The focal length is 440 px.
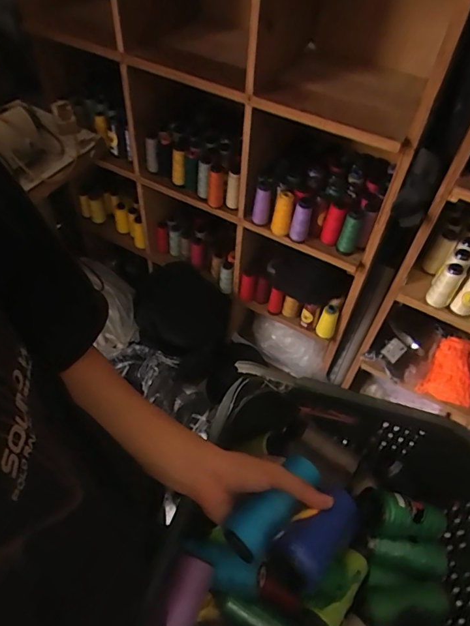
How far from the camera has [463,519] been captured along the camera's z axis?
60.4 centimetres

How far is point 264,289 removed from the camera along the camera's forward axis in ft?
4.234

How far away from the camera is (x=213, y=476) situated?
0.426m

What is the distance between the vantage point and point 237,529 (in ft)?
1.386

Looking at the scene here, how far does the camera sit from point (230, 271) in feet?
4.314

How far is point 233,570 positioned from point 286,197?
0.779 m

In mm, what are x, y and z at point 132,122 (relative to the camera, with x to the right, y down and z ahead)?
(-263, -489, 1117)

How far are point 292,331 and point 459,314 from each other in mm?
535

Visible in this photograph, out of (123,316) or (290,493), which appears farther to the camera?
(123,316)

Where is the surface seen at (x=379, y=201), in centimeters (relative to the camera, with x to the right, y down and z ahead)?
(34.6, -26.8, 105.0)

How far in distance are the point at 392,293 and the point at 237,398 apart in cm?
58.3

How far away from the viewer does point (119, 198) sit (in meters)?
1.444

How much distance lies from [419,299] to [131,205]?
3.100 feet

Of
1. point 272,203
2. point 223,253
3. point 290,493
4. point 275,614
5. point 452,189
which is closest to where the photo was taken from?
point 290,493

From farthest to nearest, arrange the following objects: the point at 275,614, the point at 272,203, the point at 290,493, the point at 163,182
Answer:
the point at 163,182 > the point at 272,203 > the point at 275,614 > the point at 290,493

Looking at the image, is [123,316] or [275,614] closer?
[275,614]

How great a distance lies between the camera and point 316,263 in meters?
1.125

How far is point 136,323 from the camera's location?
1.400m

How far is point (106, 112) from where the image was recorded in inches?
47.30

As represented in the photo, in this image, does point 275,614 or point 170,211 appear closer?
point 275,614

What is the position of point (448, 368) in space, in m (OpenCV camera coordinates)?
(0.589, 0.152, 1.215)

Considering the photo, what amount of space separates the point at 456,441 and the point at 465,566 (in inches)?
6.43

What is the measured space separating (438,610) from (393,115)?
33.14 inches
